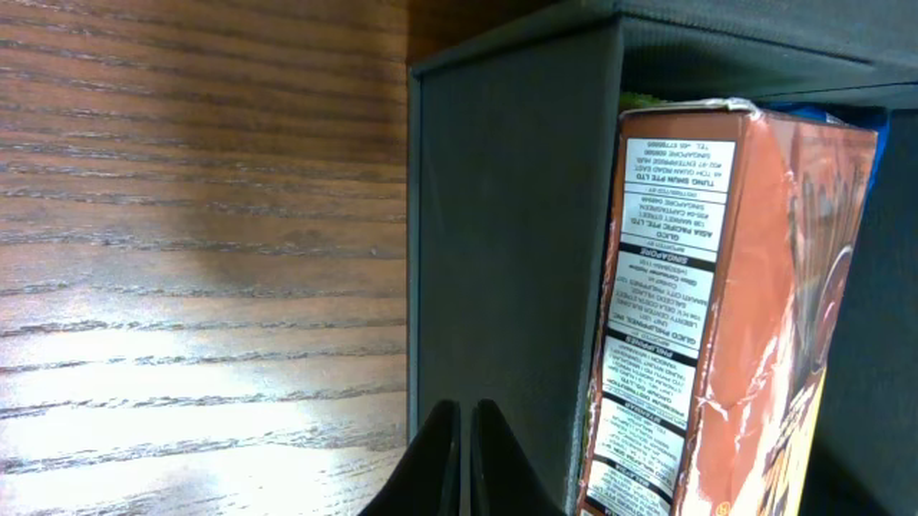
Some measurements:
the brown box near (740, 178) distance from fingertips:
0.068 metres
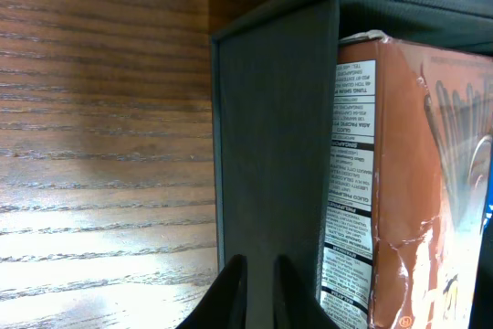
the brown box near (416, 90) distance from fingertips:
0.070 metres
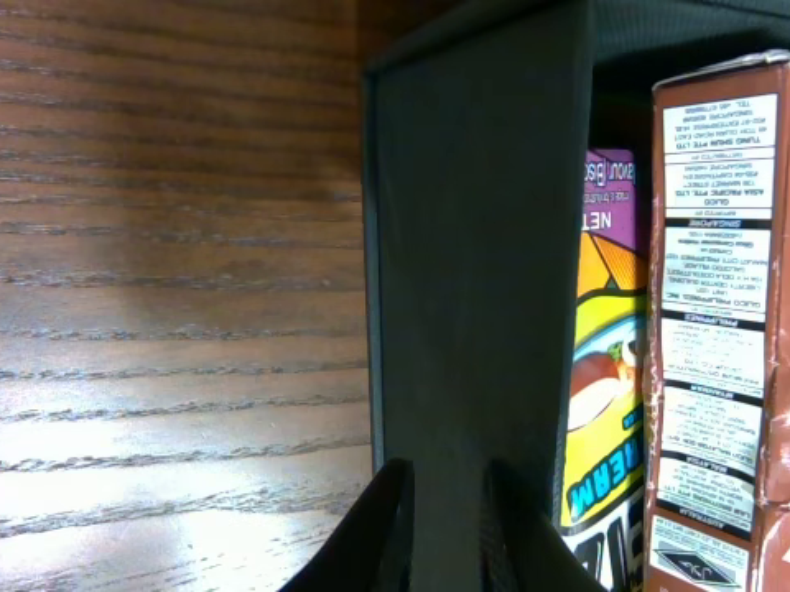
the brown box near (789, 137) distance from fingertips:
0.082 metres
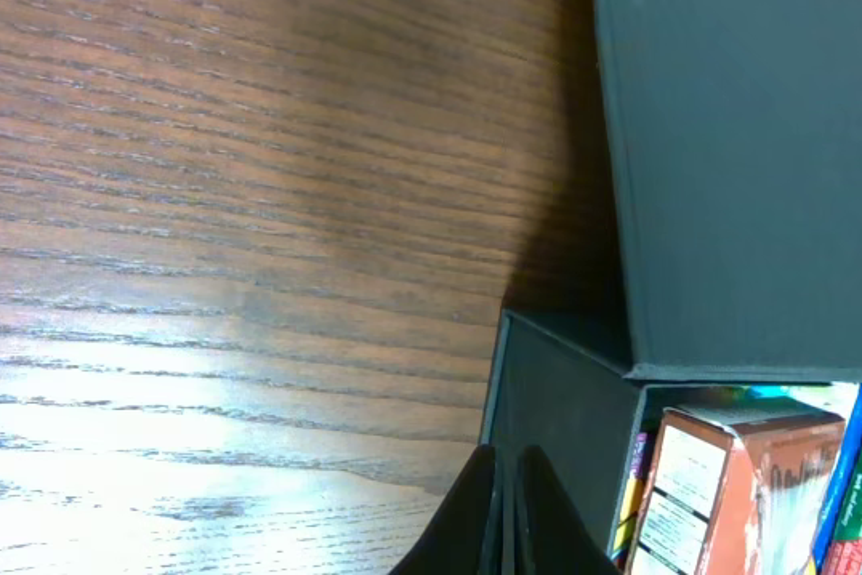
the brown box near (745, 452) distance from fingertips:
0.081 metres
